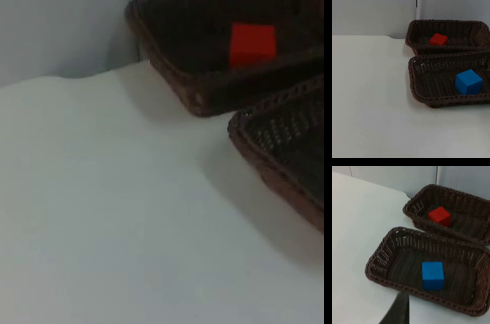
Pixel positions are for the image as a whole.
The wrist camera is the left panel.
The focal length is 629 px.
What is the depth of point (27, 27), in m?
0.72
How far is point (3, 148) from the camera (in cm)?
68.1
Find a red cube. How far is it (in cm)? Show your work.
Location: (251, 43)
Edges: (229, 45), (275, 45)
Span in the image = 275 - 229 = 46 px
Real span ≈ 4.9 cm
Depth = focal length × real span / span in the image = 629 × 4.9 / 46 = 67.0 cm
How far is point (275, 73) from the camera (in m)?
0.66
